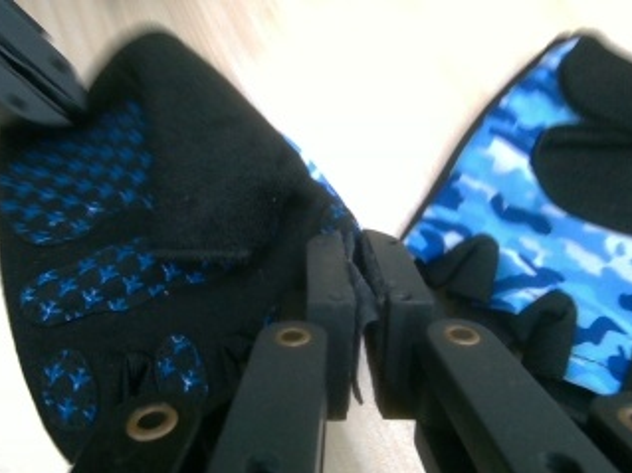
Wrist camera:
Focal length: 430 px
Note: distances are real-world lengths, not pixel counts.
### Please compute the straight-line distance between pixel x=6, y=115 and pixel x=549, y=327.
approx. 15.6 cm

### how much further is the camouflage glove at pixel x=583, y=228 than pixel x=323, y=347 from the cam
approx. 6.0 cm

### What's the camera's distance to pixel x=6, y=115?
approx. 11.7 cm

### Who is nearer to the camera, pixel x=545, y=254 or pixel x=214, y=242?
pixel x=214, y=242

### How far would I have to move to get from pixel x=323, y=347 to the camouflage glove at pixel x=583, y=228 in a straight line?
approx. 9.8 cm

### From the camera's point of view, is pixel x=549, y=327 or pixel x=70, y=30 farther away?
pixel x=70, y=30

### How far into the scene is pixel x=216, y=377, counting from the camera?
approx. 8.8 cm

